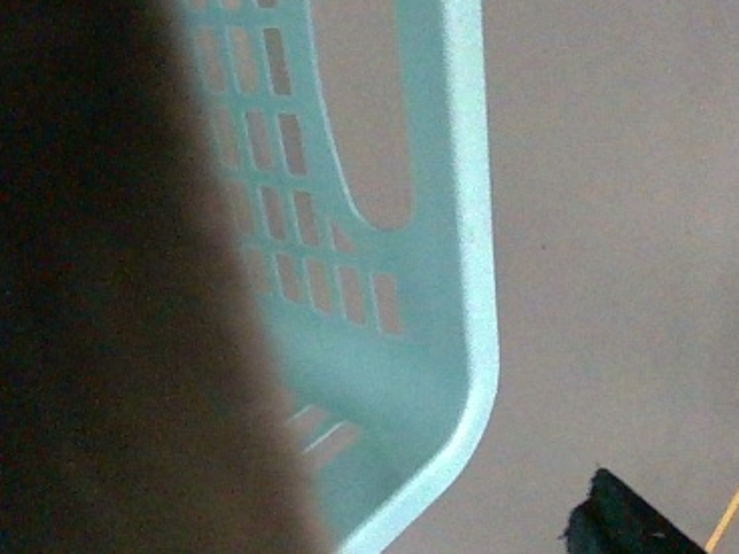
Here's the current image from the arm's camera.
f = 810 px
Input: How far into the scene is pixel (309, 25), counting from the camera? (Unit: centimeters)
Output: 26.5 centimeters
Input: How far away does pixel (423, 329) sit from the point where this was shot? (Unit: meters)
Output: 0.273 meters
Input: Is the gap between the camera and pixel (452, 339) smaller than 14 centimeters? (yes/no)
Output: No
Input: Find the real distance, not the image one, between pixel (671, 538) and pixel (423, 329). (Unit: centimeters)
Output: 19.2 centimeters
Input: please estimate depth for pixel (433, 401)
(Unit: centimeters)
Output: 27.4 centimeters
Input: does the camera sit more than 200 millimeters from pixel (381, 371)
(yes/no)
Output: Yes
